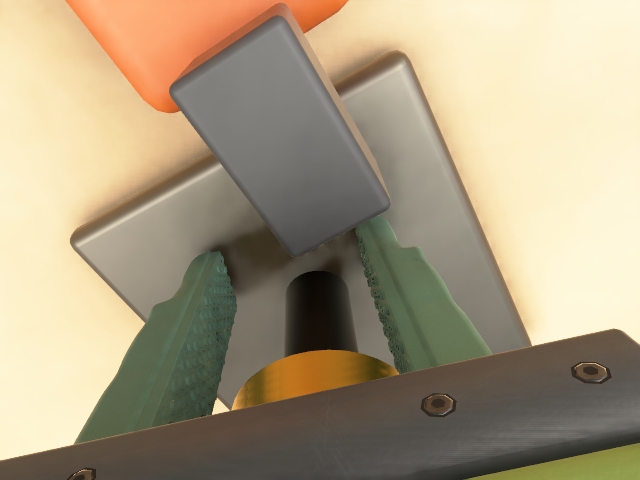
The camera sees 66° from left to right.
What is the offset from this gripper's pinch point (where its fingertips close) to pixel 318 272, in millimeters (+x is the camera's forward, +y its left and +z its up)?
(6, -9, -4)

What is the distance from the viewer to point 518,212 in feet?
0.656

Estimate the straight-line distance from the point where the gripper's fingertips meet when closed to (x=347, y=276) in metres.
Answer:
0.023

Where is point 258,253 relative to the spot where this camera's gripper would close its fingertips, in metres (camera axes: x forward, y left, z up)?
(0.002, 0.014, 0.004)

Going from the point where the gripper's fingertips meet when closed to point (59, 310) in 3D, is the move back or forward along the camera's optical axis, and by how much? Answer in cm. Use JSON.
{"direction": "forward", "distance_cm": 3.0}

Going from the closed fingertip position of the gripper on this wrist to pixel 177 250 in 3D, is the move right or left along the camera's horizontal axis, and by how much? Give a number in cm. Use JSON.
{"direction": "left", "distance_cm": 4.4}

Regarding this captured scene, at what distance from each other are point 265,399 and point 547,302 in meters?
0.155

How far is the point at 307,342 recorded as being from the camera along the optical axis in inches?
6.24

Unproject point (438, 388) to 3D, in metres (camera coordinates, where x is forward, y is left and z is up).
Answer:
(0.069, -0.017, -0.021)

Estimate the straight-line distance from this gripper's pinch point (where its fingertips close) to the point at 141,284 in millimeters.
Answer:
61

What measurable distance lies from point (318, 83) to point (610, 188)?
157 mm

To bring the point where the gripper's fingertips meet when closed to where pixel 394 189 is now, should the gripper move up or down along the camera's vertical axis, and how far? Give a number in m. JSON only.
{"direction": "up", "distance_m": 0.027}

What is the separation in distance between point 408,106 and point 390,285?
6.6 cm

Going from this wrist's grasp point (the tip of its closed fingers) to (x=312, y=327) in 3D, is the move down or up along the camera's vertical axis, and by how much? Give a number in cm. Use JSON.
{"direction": "down", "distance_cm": 2.0}

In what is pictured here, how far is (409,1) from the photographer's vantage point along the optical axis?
158 millimetres

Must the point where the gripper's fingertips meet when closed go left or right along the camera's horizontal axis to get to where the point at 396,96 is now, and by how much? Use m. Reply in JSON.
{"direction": "right", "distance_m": 0.034}

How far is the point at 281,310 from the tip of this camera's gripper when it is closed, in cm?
2.6

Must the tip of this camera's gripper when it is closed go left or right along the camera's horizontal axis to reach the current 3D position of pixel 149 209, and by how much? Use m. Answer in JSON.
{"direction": "left", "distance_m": 0.051}

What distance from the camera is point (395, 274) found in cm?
12.9

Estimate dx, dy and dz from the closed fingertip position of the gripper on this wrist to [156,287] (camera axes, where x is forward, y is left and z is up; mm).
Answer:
(8, 55, -10)
